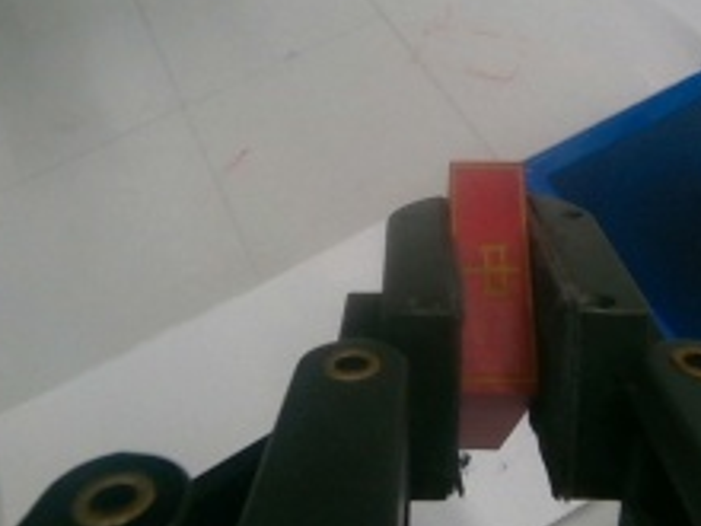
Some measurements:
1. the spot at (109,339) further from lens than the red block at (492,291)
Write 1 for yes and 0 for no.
1
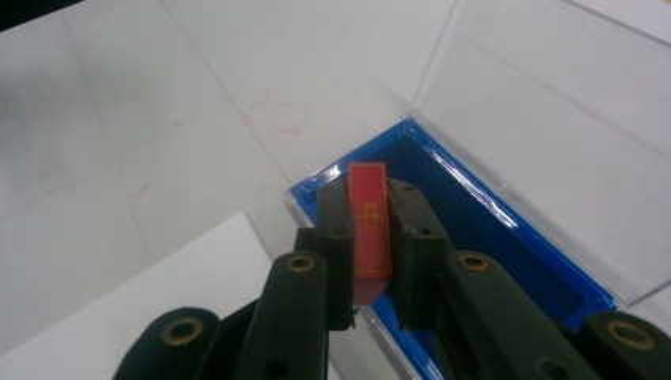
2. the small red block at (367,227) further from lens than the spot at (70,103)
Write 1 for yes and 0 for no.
0
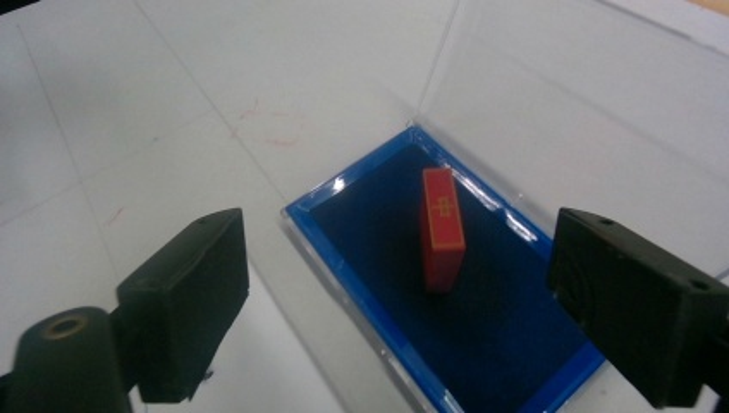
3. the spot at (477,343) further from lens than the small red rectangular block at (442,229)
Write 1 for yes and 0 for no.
1
